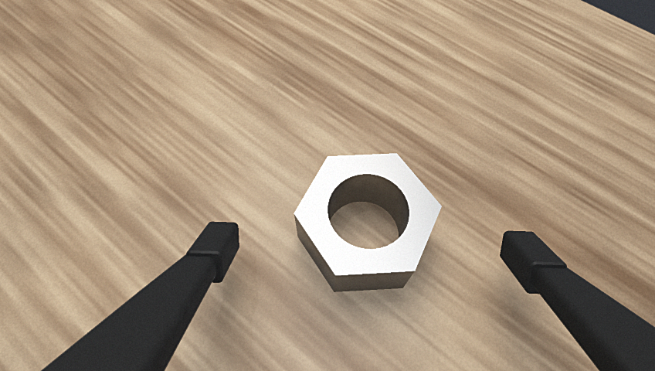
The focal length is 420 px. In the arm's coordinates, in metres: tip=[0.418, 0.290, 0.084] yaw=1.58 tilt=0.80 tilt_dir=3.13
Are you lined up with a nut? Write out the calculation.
Nut: at (377, 188)
Going straight down, the gripper lands at: (364, 255)
Error right in the picture ~ 0.003 m
Error up in the picture ~ 0.019 m
Picture right, in the arm's axes = (cos(yaw), sin(yaw)) = (cos(1.58), sin(1.58)) = (-0.009, 1.000)
Picture up, in the arm's axes = (-sin(yaw), cos(yaw)) = (-1.000, -0.009)
Move = error right * picture right + error up * picture up = 0.003 * (-0.009, 1.000) + 0.019 * (-1.000, -0.009) = (-0.019, 0.003) m
Target = tip + move = (0.418, 0.290) + (-0.019, 0.003) = (0.399, 0.293) m
Length of the move = sqrt((-0.019)**2 + 0.003**2) = 0.019 m
Lined up (within 0.02 m)? 0.019 < 0.02, so yes
